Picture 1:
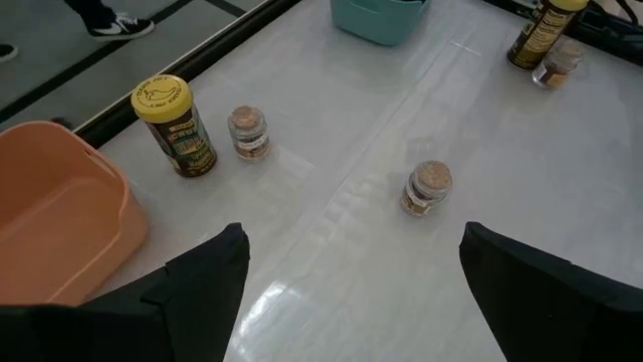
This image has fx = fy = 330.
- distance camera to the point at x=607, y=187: 39.0 centimetres
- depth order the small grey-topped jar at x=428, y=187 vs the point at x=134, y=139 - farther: The point at x=134, y=139
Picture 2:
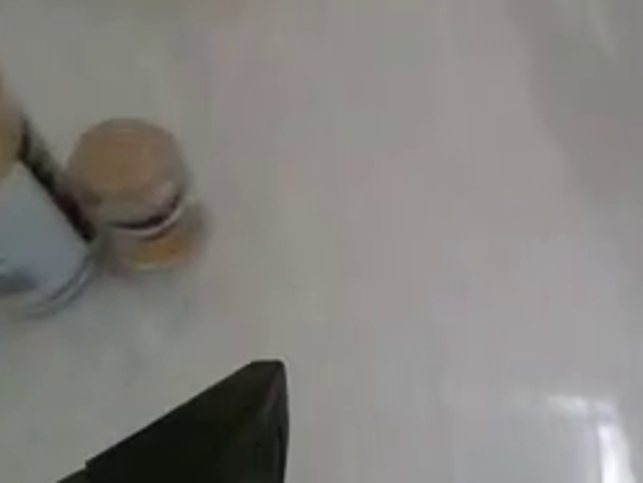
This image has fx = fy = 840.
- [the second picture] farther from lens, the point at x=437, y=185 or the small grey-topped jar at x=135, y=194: The point at x=437, y=185
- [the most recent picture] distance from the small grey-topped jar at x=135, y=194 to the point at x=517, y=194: 15.4 centimetres
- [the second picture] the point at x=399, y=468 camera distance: 30.3 centimetres
